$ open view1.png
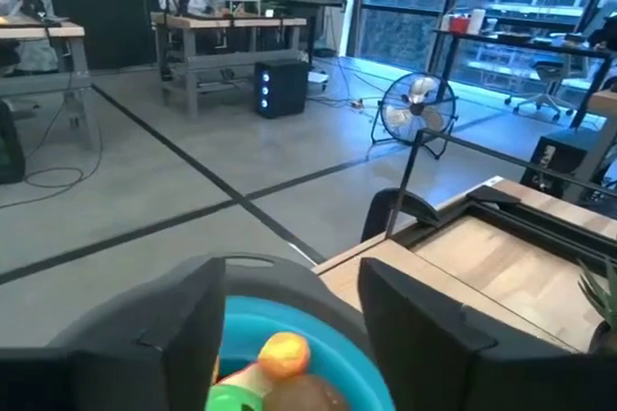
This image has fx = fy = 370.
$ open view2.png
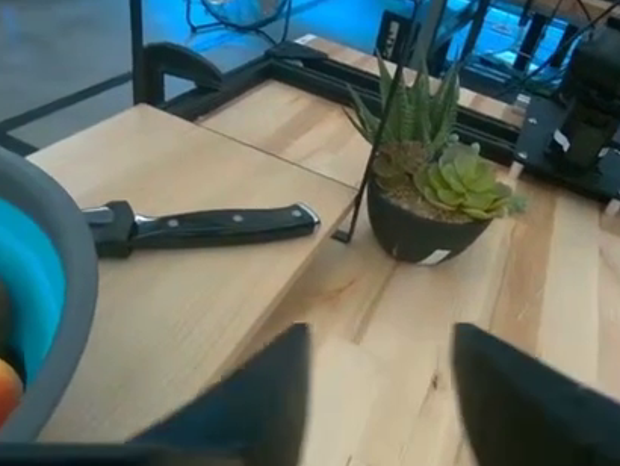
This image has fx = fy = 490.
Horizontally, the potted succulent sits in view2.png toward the right.
